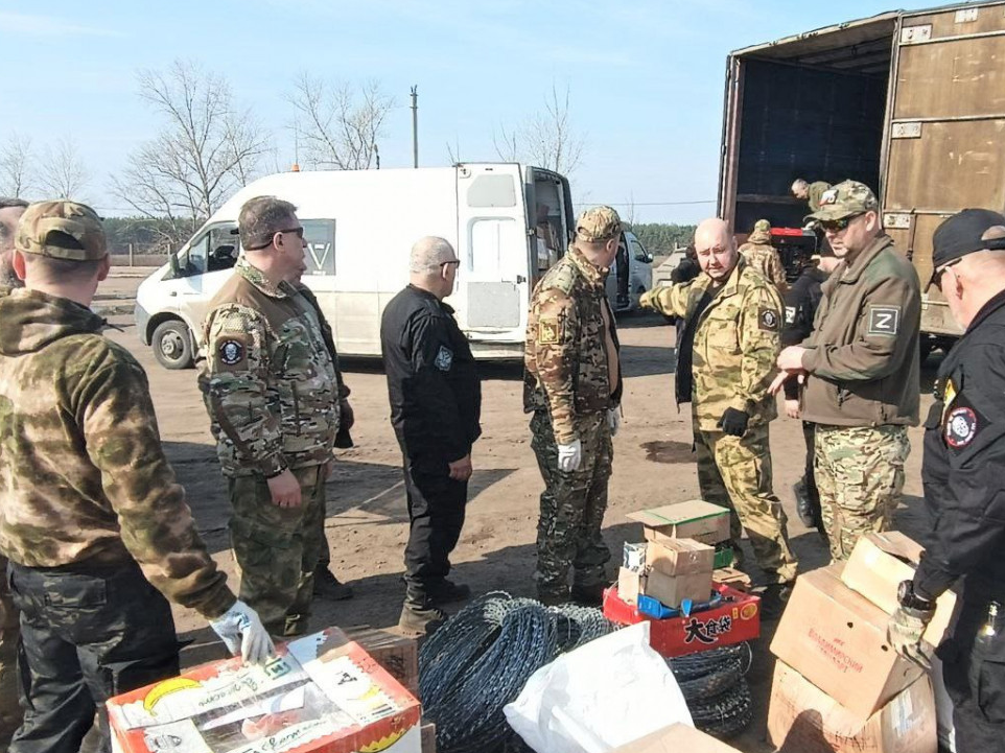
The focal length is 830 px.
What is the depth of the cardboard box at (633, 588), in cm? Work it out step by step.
Edge pixels: (631, 570), (631, 605)
Physical size ≈ 14.0 cm
Size in pixels = 605 - 570 = 35 px
Distance = focal length * physical size / size in pixels = 830 * 14.0 / 35 = 332.0 cm
